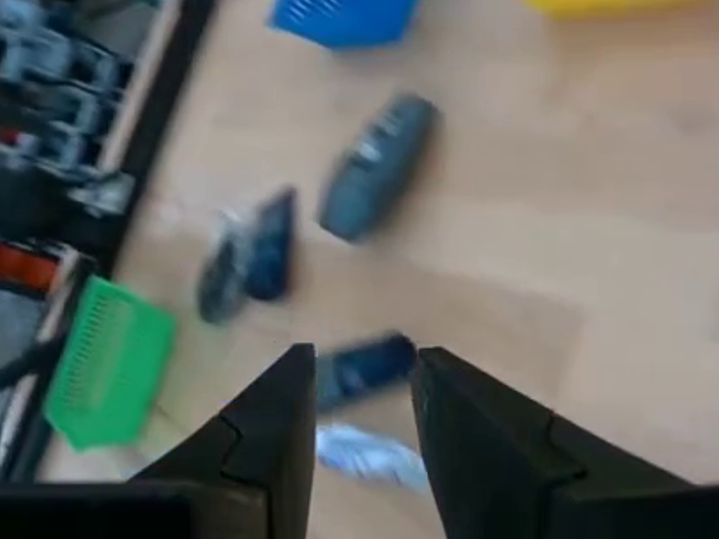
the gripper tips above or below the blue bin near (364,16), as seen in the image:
Below
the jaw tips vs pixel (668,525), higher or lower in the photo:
Higher
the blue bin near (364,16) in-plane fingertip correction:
Right by 3 centimetres; up by 8 centimetres
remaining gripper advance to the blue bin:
37 centimetres
